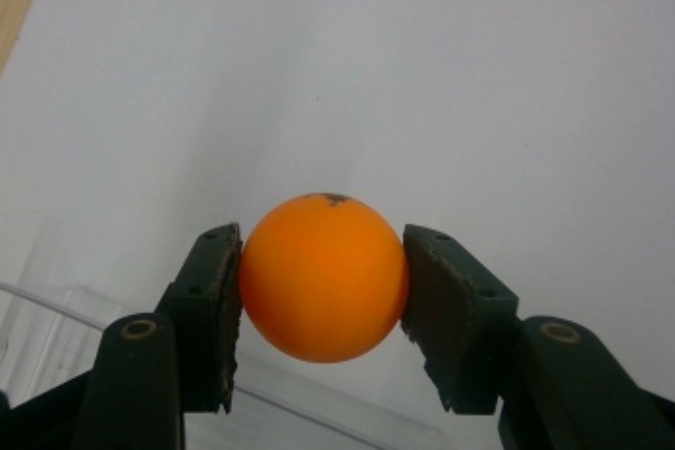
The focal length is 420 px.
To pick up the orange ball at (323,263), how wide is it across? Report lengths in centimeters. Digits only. 3.4
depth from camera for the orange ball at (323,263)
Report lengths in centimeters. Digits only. 7.7
